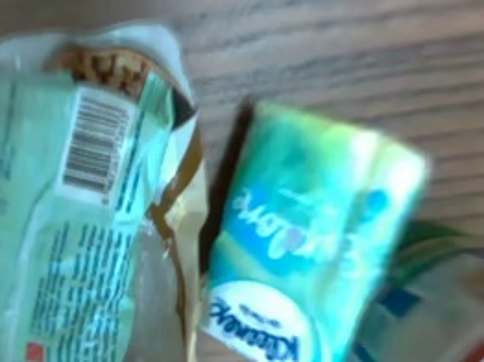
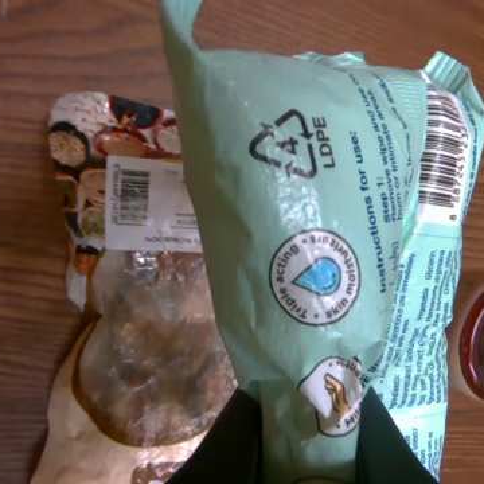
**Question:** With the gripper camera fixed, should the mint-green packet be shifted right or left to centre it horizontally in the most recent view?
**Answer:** left

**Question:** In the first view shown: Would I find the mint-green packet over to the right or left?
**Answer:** left

